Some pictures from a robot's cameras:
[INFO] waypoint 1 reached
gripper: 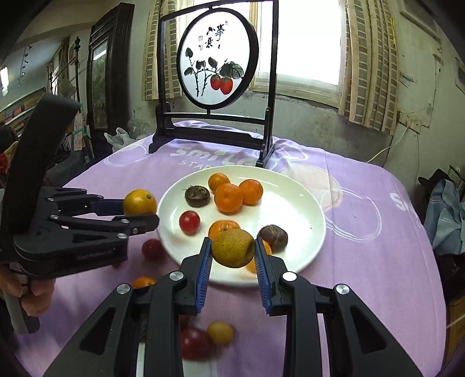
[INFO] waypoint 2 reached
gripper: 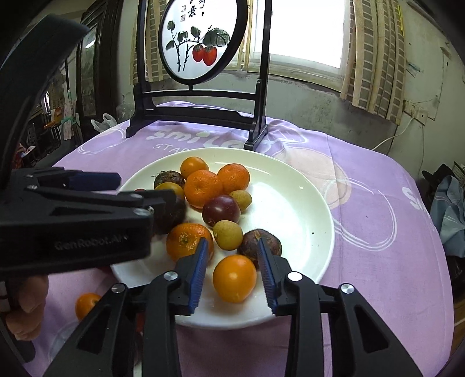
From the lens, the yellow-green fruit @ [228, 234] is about 6.0 inches away.
